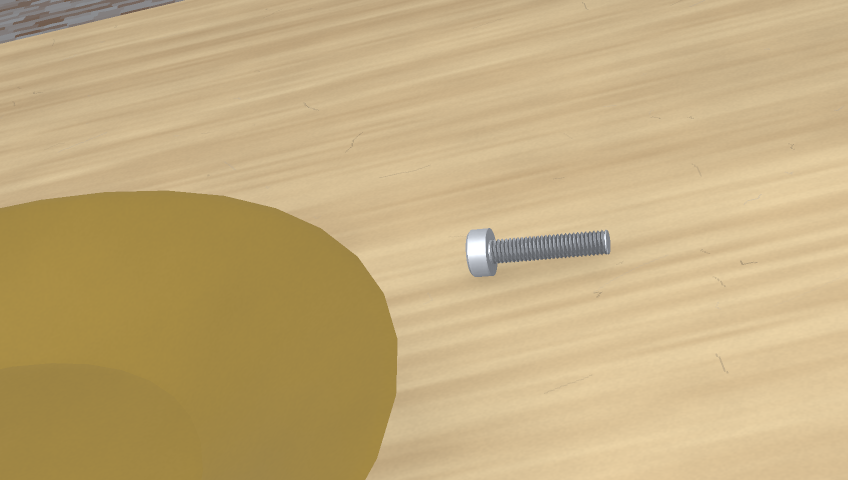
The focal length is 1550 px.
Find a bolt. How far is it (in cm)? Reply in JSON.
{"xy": [529, 248], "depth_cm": 30.3}
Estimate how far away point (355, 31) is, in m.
0.436
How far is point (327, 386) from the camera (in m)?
0.260
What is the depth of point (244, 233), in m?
0.307
